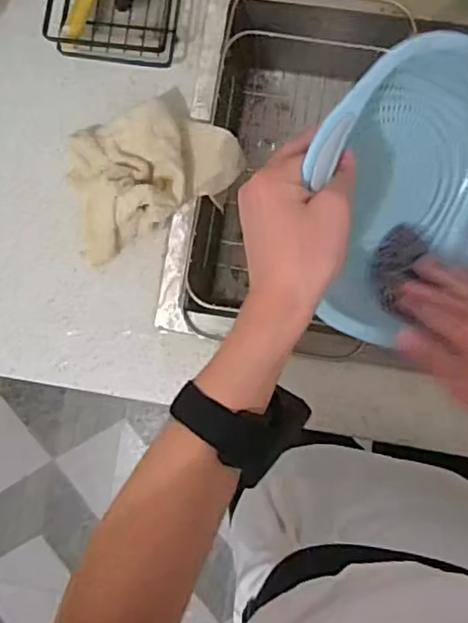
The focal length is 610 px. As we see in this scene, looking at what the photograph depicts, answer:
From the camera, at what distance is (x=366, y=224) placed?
54.0 cm

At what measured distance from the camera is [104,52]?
2.069 ft

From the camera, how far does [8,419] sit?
1504 millimetres

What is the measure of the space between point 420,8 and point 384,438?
0.46 m

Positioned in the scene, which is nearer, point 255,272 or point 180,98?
point 255,272

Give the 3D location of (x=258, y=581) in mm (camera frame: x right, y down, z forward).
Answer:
(19, 198, 474)

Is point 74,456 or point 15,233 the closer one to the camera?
point 15,233

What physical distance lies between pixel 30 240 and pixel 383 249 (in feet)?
1.28

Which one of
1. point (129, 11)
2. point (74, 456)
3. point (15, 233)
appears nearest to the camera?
point (129, 11)

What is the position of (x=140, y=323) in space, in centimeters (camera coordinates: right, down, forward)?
(-9.9, 1.1, 65.6)

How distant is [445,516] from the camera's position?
1.709 ft

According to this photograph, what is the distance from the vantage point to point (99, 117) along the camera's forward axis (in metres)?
0.66

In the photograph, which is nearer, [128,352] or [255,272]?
[255,272]

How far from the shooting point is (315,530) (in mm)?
462

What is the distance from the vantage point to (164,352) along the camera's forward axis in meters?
0.65

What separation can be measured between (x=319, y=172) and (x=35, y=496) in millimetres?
1340

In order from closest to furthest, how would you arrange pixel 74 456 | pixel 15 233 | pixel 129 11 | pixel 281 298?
pixel 281 298, pixel 129 11, pixel 15 233, pixel 74 456

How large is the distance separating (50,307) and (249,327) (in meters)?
0.36

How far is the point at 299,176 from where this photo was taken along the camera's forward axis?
1.314 feet

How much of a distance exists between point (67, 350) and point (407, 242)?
37.6cm

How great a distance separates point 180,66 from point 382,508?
1.594 ft

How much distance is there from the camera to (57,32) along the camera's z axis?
2.018ft

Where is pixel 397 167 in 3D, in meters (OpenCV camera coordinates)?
(0.144, -0.127, 0.520)
